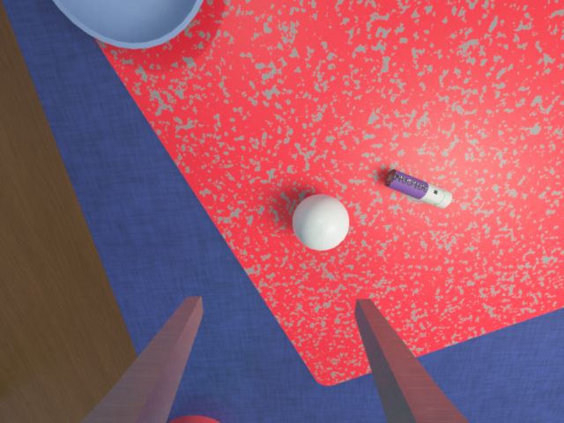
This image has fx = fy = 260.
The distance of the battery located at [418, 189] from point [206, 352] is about two hundred sixty-three millimetres.
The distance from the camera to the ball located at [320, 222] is one hundred eighty millimetres.
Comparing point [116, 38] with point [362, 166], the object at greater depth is point [362, 166].
